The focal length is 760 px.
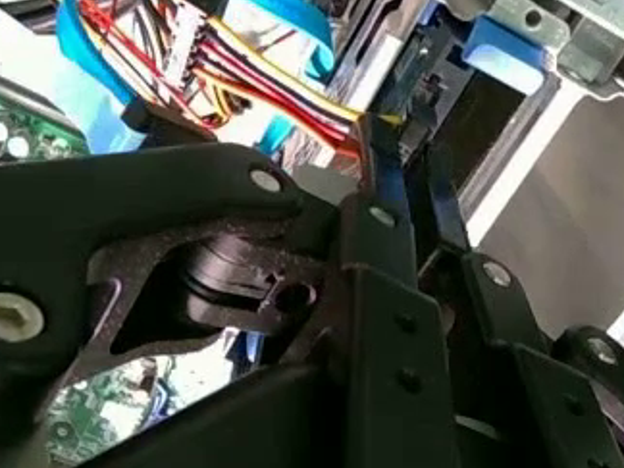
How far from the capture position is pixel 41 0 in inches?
10.17

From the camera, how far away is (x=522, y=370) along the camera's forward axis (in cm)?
9.8

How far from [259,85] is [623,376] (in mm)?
93

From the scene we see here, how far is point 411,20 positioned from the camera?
171mm

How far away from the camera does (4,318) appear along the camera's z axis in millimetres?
70

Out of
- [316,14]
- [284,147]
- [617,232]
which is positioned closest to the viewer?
[316,14]

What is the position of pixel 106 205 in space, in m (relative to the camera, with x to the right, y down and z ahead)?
(-0.024, -0.003, 0.089)

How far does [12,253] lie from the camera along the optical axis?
7.6cm

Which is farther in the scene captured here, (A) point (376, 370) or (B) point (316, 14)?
(B) point (316, 14)

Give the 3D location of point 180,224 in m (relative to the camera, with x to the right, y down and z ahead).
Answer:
(-0.016, -0.001, 0.095)

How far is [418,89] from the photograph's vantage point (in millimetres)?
167

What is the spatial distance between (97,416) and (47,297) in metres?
0.336

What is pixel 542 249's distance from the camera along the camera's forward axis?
276 mm

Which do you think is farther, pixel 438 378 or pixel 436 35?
pixel 436 35

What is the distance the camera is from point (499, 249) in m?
0.310

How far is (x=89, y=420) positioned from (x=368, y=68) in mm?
283

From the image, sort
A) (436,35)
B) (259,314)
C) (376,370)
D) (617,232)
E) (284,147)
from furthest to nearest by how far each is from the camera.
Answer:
(284,147) → (617,232) → (436,35) → (259,314) → (376,370)

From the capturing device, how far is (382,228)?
117 mm

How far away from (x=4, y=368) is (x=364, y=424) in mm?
34

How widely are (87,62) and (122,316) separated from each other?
4.7 cm

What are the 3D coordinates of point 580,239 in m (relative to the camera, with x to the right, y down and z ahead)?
(0.090, 0.002, 0.252)

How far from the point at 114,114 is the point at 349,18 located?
0.145m

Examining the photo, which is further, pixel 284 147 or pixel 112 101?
pixel 284 147
